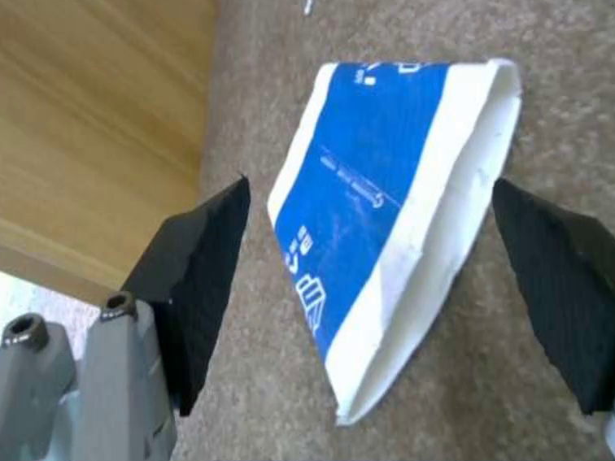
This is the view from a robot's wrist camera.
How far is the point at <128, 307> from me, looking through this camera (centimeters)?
8.6
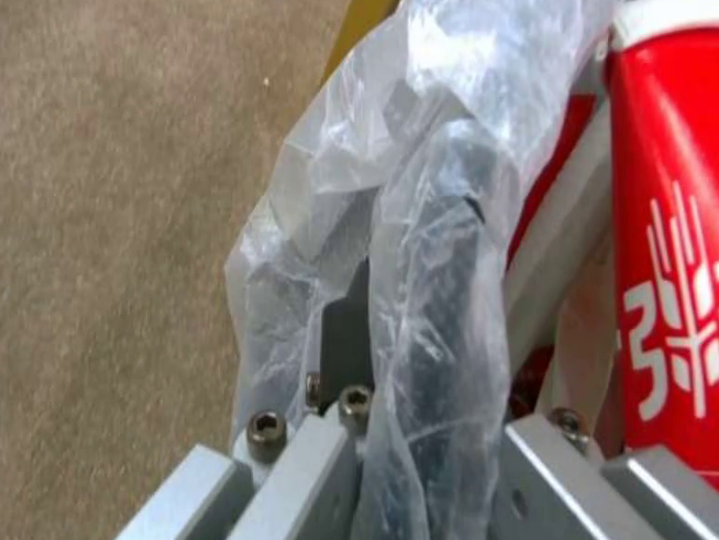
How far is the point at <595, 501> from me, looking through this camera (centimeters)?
7.2
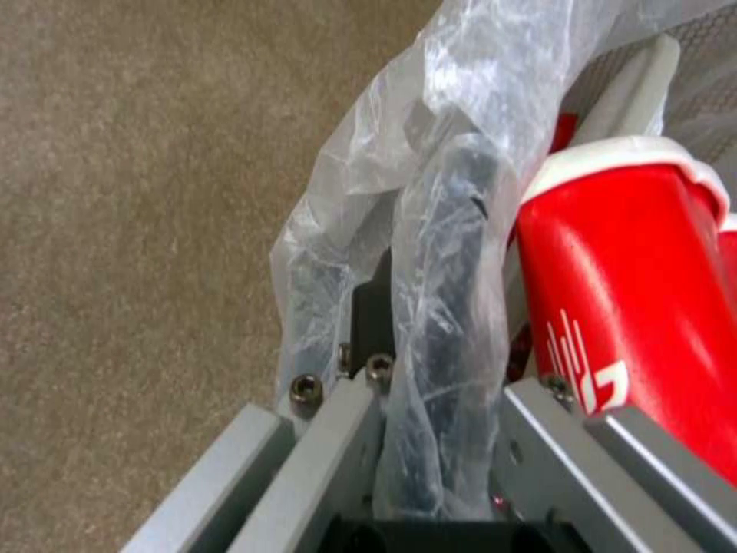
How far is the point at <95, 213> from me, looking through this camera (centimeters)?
31.4
